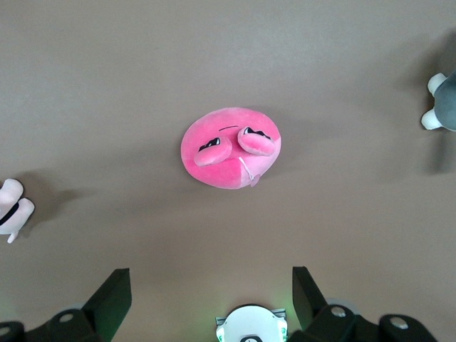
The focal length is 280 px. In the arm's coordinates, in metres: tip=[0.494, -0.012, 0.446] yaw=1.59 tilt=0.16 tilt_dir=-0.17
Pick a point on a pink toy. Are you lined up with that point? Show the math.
Pink toy: pixel (229, 147)
Spot straight below the gripper: (226, 160)
Error right in the picture ≈ 0.006 m
Error up in the picture ≈ 0.029 m
Picture right, in the arm's axes = (cos(yaw), sin(yaw)) = (cos(1.59), sin(1.59)) = (-0.019, 1.000)
Picture up, in the arm's axes = (-sin(yaw), cos(yaw)) = (-1.000, -0.019)
Move = error right * picture right + error up * picture up = 0.006 * (-0.019, 1.000) + 0.029 * (-1.000, -0.019) = (-0.029, 0.005) m
Goal = tip + move = (0.494, -0.012) + (-0.029, 0.005) = (0.465, -0.007) m
Length of the move = sqrt((-0.029)^2 + 0.005^2) = 0.029 m
Lined up (within 0.02 m)? 0.029 >= 0.02, so no
